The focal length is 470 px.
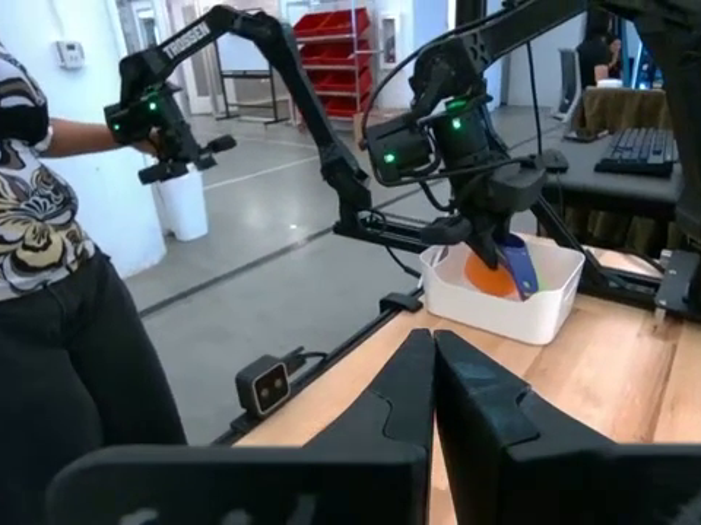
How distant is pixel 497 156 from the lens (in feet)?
1.754

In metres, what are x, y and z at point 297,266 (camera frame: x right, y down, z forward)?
(-0.303, 0.022, 2.805)

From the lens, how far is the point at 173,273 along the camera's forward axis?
9.278ft

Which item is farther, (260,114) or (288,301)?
(260,114)

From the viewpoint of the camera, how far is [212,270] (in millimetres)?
2836

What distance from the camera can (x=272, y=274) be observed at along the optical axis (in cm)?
272.6

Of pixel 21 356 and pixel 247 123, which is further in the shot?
pixel 247 123

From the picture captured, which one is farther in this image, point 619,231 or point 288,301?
point 288,301

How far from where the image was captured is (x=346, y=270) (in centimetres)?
272.3

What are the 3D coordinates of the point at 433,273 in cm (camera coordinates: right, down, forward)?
(11.1, 1.5, 62.6)

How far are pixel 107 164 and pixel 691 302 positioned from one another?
2727mm

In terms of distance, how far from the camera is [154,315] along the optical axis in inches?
94.70

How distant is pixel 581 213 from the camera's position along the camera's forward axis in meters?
0.983

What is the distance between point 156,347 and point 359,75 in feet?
14.342

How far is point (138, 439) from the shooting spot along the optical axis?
0.804 meters

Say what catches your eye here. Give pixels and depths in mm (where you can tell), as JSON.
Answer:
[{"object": "cups", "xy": [501, 270], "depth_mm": 595}, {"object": "person", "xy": [16, 263]}]

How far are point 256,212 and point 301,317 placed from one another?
1633 millimetres

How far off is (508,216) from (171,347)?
1895mm
